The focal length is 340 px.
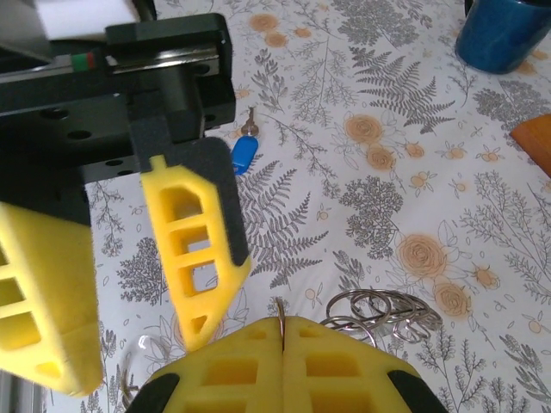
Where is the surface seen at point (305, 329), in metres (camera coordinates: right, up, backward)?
(0.007, -0.030, -0.082)

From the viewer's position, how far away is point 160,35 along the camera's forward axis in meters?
0.09

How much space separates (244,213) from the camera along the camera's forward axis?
306 mm

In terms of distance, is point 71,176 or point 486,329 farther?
point 486,329

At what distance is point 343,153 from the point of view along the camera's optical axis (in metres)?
0.34

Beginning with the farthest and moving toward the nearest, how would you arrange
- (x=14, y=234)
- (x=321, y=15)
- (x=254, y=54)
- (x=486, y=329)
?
(x=321, y=15), (x=254, y=54), (x=486, y=329), (x=14, y=234)

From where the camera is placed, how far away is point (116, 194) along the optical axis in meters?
0.31

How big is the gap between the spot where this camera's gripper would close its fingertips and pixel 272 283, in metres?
0.18

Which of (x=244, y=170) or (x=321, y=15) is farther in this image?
(x=321, y=15)

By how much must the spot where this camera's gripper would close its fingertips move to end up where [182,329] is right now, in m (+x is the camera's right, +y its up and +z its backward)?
(-0.030, -0.002, -0.008)

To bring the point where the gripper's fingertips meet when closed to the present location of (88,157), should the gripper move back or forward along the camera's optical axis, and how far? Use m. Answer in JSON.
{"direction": "forward", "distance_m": 0.031}

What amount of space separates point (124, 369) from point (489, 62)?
0.49 m

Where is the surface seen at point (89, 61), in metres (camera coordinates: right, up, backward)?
(-0.052, 0.040, -0.092)

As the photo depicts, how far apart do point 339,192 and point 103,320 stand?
22.7 centimetres

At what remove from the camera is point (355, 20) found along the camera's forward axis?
1.496 feet

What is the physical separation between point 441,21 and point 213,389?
1.794 feet

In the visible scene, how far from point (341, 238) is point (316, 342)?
226mm

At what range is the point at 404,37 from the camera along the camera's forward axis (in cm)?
44.0

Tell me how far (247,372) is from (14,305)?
6.7 centimetres

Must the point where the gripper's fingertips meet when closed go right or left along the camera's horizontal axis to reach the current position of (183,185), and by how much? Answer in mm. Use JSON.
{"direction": "left", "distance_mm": 28}

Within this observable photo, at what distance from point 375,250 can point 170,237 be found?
23.0 centimetres

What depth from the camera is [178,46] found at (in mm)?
97

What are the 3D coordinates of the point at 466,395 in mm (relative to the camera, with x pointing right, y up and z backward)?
(135, -136, -238)

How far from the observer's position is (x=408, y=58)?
16.48 inches

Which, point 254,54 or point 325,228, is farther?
point 254,54

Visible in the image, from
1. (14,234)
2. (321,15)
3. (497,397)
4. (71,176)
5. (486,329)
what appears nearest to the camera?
(14,234)

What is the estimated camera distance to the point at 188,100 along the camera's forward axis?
0.308 feet
